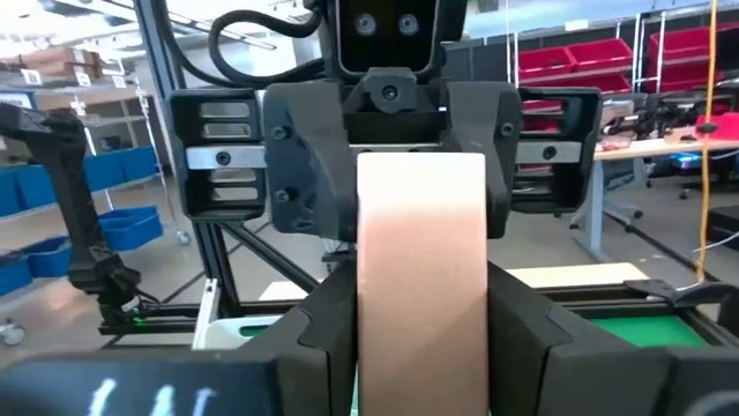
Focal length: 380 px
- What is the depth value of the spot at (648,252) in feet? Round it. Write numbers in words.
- eight feet
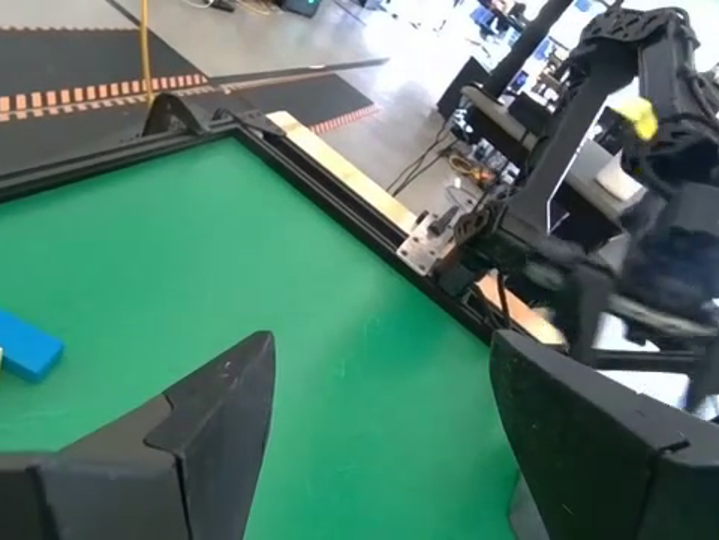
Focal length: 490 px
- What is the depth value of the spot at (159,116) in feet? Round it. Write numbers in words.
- two feet
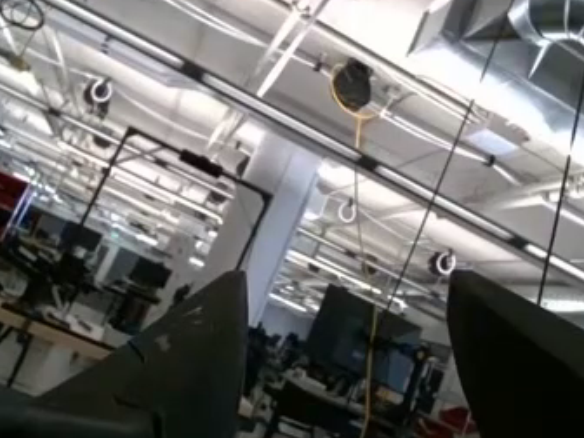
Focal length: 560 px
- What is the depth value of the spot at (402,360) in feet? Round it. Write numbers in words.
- ten feet
